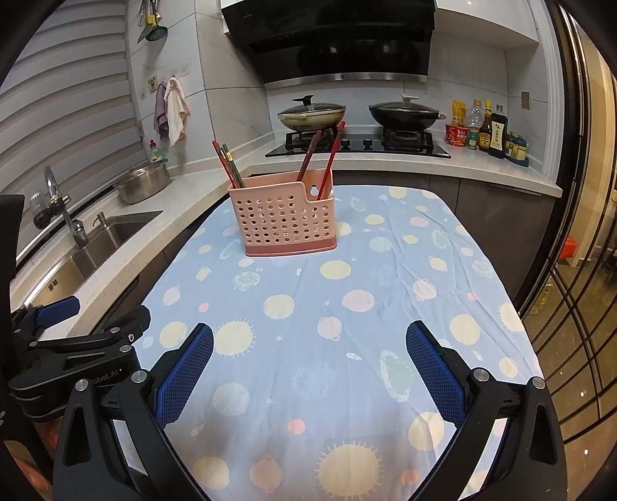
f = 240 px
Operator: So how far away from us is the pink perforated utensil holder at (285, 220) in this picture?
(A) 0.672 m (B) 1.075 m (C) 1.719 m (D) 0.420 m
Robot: D
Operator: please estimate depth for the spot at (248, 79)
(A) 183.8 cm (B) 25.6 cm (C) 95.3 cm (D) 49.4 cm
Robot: C
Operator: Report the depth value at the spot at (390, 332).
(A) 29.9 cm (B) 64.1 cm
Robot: A
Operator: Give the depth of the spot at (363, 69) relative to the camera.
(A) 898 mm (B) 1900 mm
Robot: A
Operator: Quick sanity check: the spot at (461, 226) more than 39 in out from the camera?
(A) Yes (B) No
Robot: B
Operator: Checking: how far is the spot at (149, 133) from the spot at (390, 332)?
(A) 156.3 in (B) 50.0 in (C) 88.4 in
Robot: B
